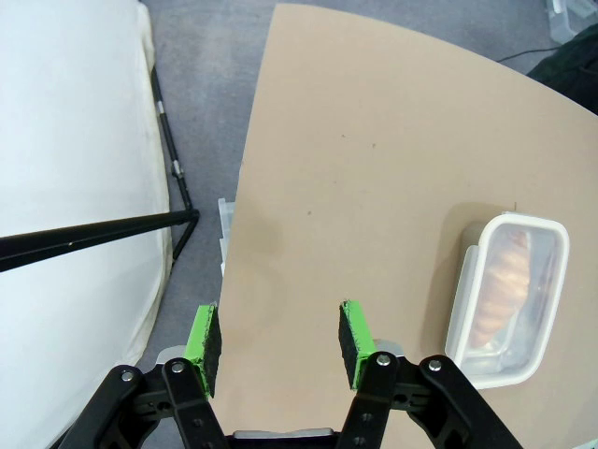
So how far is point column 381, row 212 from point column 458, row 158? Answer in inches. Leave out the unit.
4.2

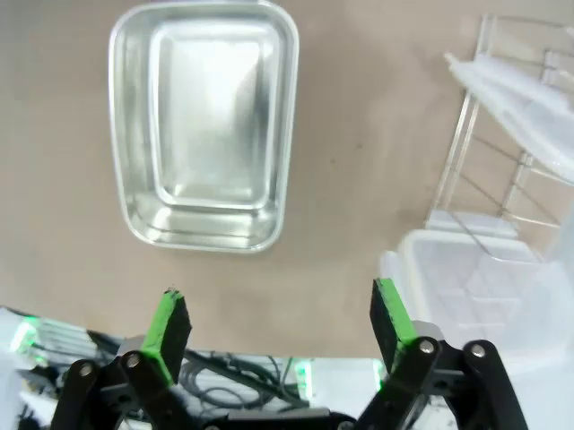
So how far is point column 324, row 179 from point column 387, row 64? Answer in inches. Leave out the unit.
4.6

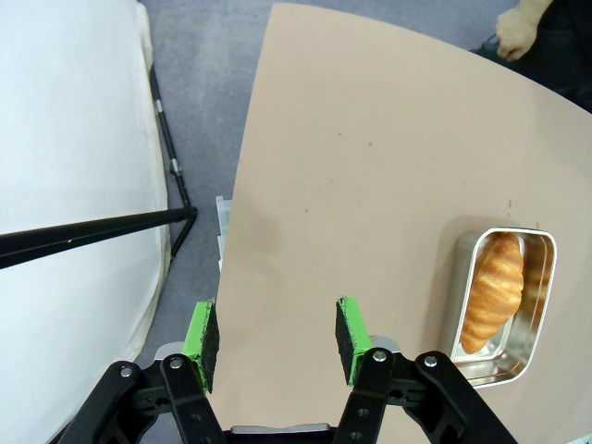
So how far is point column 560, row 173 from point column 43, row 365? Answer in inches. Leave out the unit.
46.0

